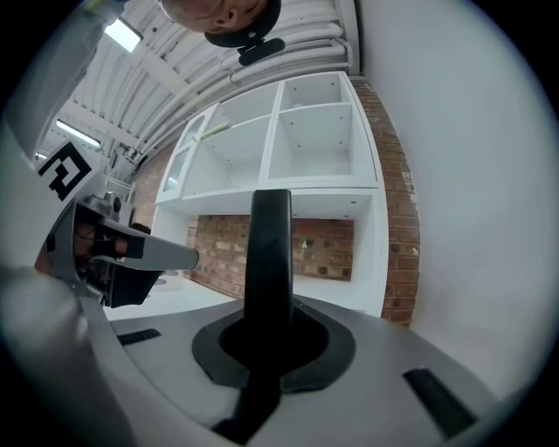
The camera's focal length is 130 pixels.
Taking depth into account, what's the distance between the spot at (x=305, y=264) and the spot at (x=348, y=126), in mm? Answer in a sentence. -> Going straight from the spot at (x=305, y=264) to the spot at (x=348, y=126) covers 589 mm.
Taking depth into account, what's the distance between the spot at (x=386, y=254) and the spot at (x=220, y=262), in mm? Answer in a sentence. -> Going straight from the spot at (x=386, y=254) to the spot at (x=220, y=262) covers 771 mm.
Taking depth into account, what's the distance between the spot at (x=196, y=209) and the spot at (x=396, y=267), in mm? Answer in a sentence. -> Going straight from the spot at (x=196, y=209) to the spot at (x=396, y=267) covers 1001 mm.
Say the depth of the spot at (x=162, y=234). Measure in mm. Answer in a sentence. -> From where the picture was taken, the spot at (x=162, y=234) is about 611 mm away.
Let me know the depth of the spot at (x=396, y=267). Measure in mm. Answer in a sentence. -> Measured from the camera, the spot at (x=396, y=267) is 440 mm away.
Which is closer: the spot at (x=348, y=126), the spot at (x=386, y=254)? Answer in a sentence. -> Of the two, the spot at (x=348, y=126) and the spot at (x=386, y=254), the one nearest the camera is the spot at (x=386, y=254).
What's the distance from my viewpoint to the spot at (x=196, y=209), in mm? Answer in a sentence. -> The distance between the lens and the spot at (x=196, y=209) is 638 mm.
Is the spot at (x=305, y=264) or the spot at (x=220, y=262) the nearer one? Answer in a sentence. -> The spot at (x=305, y=264) and the spot at (x=220, y=262) differ in depth, and the closer of them is the spot at (x=305, y=264).
